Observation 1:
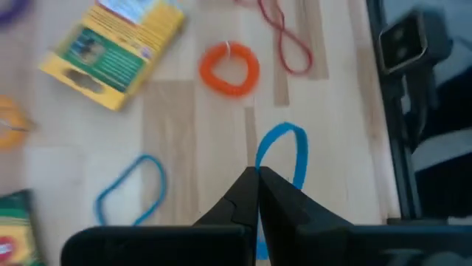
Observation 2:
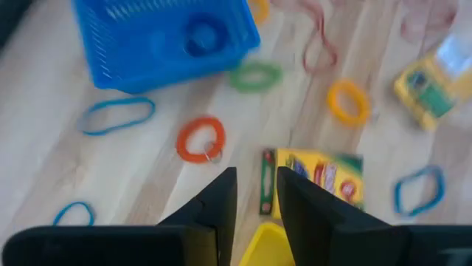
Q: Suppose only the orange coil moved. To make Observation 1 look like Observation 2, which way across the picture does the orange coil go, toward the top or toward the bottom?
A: toward the bottom
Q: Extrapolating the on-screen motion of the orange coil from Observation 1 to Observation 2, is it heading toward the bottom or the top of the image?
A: the bottom
